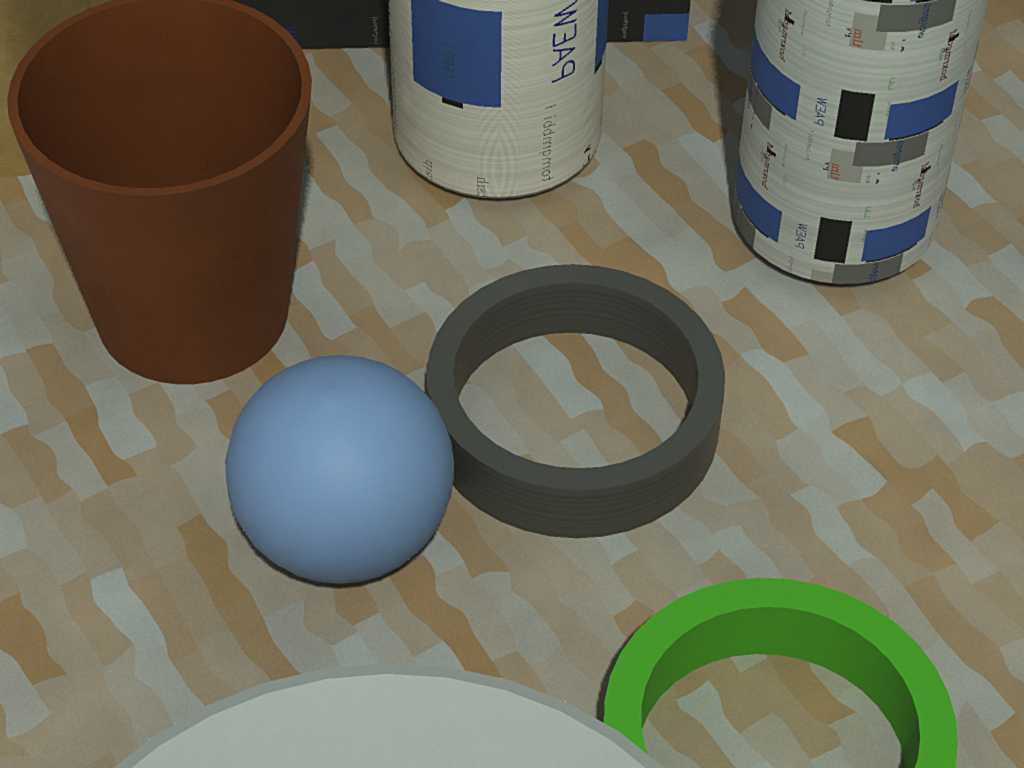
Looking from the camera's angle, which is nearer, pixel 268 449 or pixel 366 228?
pixel 268 449

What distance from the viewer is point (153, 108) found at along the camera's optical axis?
27.85 inches

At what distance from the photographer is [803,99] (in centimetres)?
68.1

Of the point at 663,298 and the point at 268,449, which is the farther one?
the point at 663,298

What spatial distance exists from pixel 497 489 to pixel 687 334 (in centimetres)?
8.2

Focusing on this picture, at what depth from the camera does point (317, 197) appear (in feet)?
2.511

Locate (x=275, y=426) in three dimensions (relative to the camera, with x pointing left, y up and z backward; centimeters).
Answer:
(6.6, -1.2, -61.8)

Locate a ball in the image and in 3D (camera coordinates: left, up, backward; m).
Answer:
(339, 469), at (0.048, -0.024, -0.611)

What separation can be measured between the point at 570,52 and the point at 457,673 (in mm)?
266

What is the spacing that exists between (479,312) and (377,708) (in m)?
0.193

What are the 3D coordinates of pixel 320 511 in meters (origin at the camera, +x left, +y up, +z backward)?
(0.053, -0.035, -0.613)

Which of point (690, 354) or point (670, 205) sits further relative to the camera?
point (670, 205)

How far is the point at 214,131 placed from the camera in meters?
0.714

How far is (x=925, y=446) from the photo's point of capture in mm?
696

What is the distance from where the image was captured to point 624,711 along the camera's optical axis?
602 mm

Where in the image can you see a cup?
[162, 126]

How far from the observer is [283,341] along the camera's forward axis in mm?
722

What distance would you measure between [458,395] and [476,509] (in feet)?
0.148

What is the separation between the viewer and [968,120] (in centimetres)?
79.5
